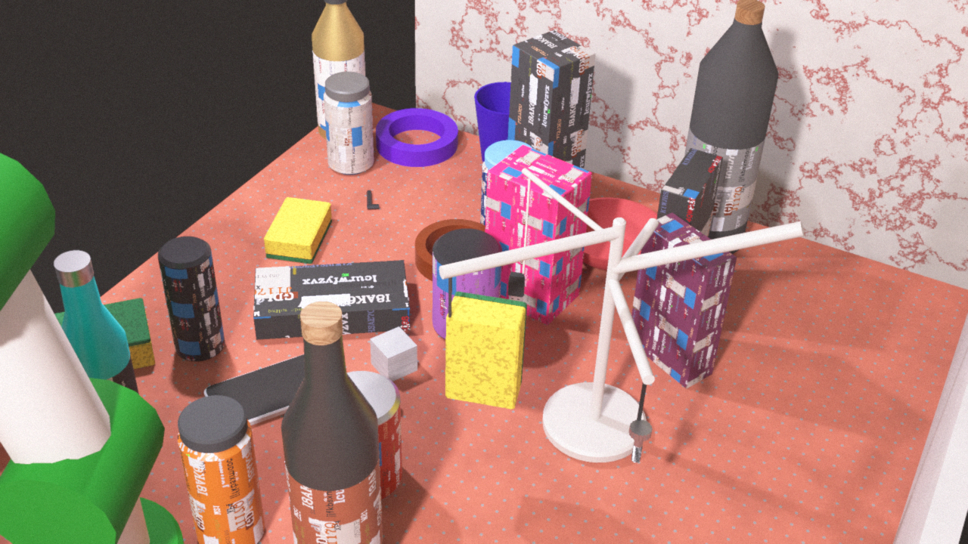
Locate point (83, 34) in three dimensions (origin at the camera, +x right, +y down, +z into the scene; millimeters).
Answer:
(-1209, -718, 3481)

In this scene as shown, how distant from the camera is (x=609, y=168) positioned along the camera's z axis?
1.761 metres

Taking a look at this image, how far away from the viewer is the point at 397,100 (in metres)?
3.229

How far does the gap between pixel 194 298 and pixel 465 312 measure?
329 mm

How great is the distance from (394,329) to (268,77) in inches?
88.03

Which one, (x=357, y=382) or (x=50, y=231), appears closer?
(x=50, y=231)

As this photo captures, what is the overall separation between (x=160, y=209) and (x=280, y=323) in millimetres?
1657

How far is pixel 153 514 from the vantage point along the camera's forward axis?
102.6 cm

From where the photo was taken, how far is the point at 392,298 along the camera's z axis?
127.0 centimetres

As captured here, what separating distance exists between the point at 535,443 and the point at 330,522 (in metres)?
0.287

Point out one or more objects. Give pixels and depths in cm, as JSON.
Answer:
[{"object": "plug", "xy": [516, 286], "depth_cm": 116.0}, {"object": "bolt", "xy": [640, 435], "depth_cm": 96.1}]

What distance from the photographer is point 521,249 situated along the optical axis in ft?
3.225

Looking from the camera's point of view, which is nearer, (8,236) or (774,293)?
(8,236)

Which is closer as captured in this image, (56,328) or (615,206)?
(56,328)

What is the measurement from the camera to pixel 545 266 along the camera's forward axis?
49.08 inches

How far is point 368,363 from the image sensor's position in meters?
1.237

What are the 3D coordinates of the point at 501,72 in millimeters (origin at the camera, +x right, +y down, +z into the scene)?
(26, -305, 1760)

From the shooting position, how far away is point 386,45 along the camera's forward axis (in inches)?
137.05
